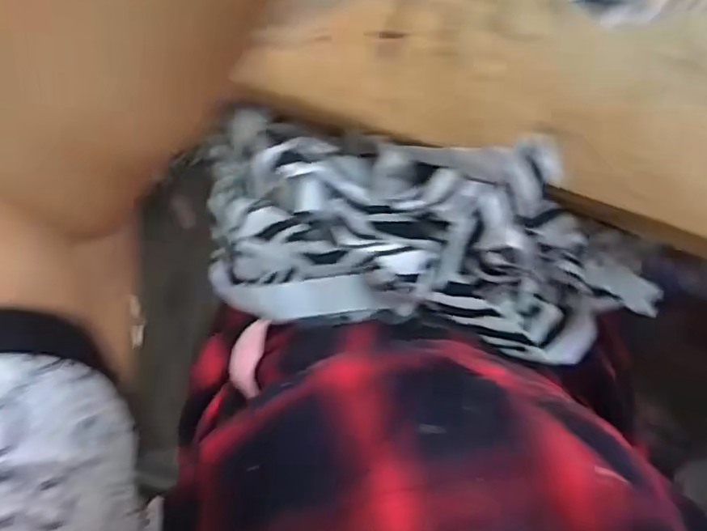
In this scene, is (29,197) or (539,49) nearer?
(29,197)

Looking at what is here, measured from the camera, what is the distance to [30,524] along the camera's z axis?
14.3 centimetres

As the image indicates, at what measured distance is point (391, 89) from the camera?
16.37 inches

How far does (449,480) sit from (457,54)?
30.4 centimetres

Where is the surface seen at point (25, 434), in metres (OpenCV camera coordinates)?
(-0.084, 0.043, 0.148)

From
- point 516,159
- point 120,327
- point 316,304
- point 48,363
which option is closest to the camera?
point 48,363

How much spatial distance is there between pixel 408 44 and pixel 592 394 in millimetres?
317

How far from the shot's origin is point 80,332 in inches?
7.26

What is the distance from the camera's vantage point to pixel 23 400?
0.15 metres

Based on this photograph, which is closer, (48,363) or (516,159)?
(48,363)

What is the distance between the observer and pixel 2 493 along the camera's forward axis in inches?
5.50

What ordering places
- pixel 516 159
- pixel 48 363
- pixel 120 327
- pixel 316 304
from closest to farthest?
pixel 48 363 < pixel 120 327 < pixel 516 159 < pixel 316 304

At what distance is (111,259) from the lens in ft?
0.65

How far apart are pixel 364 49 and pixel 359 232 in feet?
0.43

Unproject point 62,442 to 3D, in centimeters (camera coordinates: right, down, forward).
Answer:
(-7.8, 4.7, 15.4)

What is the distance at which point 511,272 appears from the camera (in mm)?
413

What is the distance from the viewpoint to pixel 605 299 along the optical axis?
459 mm

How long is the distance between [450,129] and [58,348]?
1.022 feet

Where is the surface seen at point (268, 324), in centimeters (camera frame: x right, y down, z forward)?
(-6.8, 4.8, 46.0)

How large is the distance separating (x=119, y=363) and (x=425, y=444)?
11.8 centimetres

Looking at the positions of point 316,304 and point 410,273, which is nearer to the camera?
point 410,273

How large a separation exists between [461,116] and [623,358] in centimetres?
25.2

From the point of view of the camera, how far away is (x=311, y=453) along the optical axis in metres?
0.23
